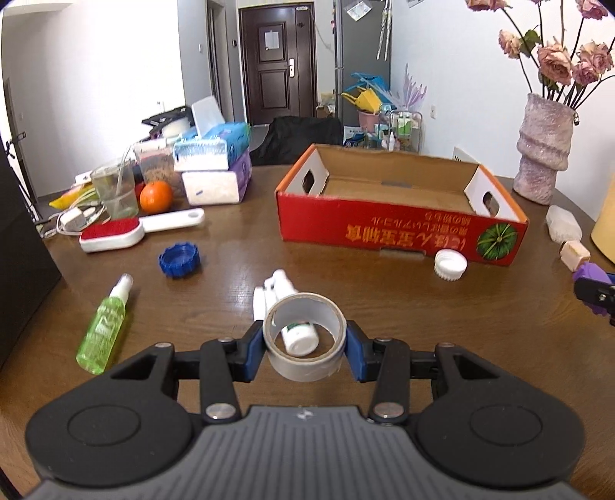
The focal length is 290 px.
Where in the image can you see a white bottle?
[283, 287]

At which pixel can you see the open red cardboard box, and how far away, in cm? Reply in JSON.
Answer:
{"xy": [400, 227], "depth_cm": 33.5}

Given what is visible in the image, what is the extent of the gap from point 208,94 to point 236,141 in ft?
10.17

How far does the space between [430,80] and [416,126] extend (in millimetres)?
374

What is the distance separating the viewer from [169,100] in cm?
222.7

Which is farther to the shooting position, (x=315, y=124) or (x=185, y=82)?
(x=185, y=82)

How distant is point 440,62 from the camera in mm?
1370

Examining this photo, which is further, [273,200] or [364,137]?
[364,137]

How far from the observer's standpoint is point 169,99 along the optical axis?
2.22m

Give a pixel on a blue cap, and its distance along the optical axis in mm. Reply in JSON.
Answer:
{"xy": [180, 260], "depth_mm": 350}

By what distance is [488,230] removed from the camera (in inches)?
12.01

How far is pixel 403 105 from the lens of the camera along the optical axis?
7.187 ft

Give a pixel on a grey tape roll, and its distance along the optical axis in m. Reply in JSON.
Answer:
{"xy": [304, 364], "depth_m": 0.122}

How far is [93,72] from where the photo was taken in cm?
190.4

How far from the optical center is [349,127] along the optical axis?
9.272 ft

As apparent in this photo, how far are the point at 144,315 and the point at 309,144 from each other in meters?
1.61

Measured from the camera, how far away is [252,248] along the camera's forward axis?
380 millimetres

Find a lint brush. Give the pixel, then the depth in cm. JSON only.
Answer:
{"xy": [127, 231], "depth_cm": 38.2}

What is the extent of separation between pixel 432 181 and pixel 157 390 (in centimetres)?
55.6

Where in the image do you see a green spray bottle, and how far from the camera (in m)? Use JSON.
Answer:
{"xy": [104, 327], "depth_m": 0.235}

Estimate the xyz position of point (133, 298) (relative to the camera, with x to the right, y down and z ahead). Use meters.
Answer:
(-0.214, 0.052, 0.307)

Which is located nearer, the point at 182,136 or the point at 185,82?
the point at 182,136

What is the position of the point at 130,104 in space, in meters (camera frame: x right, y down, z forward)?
(-1.762, -1.521, 2.196)
